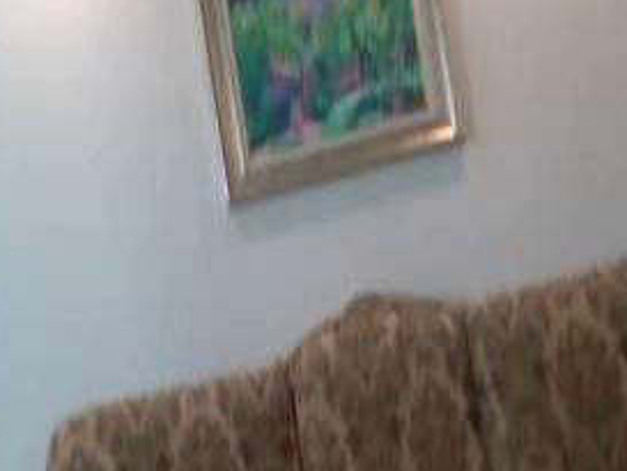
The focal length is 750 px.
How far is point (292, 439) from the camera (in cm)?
220.3
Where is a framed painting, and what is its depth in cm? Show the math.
Position in the image: (336, 42)
Edge pixels: (210, 65), (445, 24)
Size in pixels = sqrt((445 - 210)**2 + (65 - 24)**2) = 239 px
Actual size ~ 79.3 cm
Depth = focal length * actual size / size in pixels = 750 * 79.3 / 239 = 248.8 cm
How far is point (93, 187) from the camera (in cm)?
252.0
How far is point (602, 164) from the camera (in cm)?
245.9
